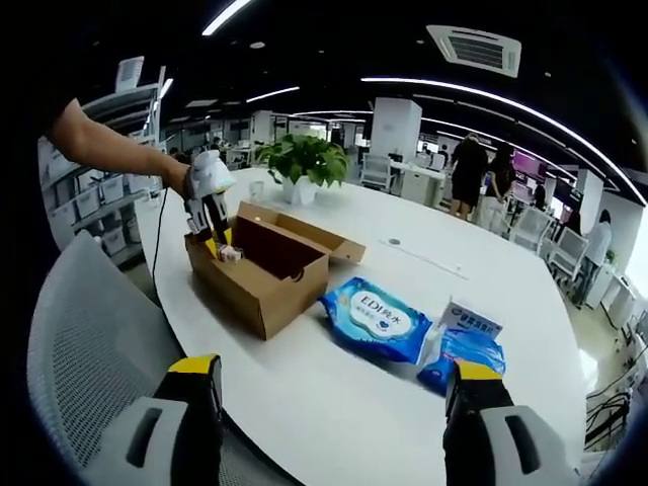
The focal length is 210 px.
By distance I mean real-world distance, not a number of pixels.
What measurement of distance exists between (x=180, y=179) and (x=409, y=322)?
1.504 ft

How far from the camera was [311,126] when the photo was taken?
5543mm

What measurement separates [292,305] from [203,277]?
8.79 inches

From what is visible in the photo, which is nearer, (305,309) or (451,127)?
(305,309)

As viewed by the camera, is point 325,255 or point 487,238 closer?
point 325,255

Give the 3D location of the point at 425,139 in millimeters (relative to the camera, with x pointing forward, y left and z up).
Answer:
(5211, -2745, 3620)

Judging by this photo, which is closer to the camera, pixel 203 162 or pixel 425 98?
pixel 203 162

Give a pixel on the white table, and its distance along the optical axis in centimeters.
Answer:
(486, 263), 59.0 centimeters

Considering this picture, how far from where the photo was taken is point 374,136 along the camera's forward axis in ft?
16.284

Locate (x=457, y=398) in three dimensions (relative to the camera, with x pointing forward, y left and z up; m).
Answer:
(0.066, -0.053, -0.059)

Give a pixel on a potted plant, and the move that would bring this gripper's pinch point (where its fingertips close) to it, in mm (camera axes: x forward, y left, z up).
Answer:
[302, 162], offset (610, 129, 423)

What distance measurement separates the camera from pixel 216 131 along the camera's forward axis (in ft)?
16.047

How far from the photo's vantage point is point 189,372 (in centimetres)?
7.3

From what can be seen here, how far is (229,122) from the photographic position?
4.975 metres

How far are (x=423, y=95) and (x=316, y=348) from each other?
581.3 cm

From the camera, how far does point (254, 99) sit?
4.710 metres

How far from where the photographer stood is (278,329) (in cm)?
32.2

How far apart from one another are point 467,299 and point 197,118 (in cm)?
728.4

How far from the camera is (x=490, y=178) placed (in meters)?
1.970
